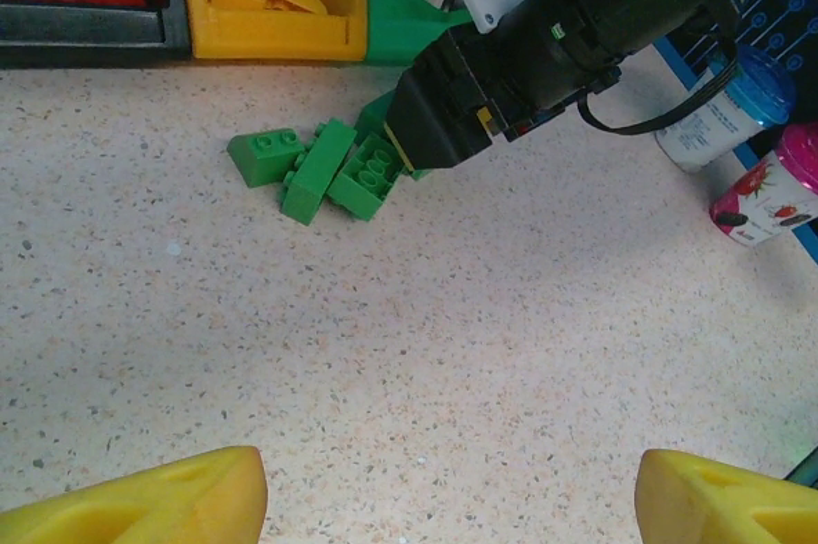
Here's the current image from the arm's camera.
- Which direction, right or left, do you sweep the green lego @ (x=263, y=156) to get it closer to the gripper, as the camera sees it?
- right
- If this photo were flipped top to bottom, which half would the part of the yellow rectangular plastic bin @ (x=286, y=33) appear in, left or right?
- left
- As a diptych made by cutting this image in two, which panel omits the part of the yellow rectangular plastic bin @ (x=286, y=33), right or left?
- right
